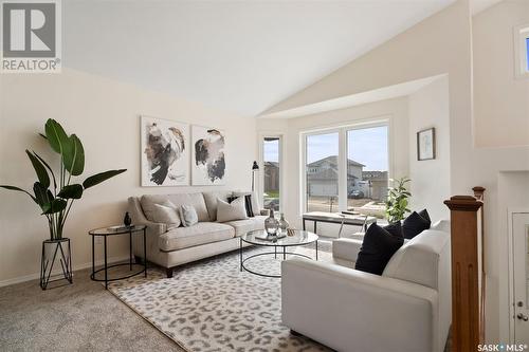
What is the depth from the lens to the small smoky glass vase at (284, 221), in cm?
355.1
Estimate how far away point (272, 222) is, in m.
3.48
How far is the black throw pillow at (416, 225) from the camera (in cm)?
260.0
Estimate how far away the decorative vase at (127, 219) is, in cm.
328.7
